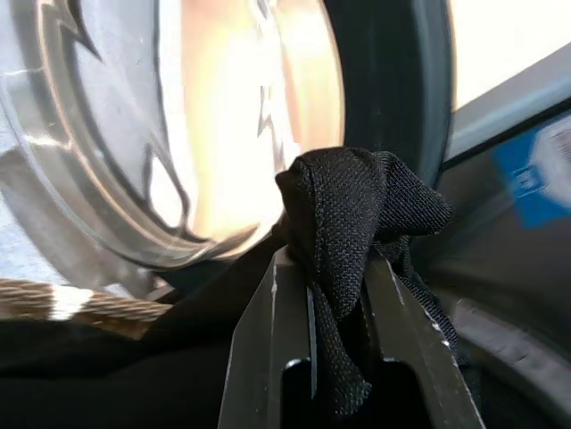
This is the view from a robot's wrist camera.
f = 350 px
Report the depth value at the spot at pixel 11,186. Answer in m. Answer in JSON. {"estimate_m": 0.547}
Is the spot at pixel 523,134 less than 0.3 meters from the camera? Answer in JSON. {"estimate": true}
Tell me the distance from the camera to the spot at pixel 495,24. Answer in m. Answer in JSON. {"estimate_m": 0.218}
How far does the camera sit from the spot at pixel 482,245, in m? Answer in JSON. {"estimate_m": 0.241}
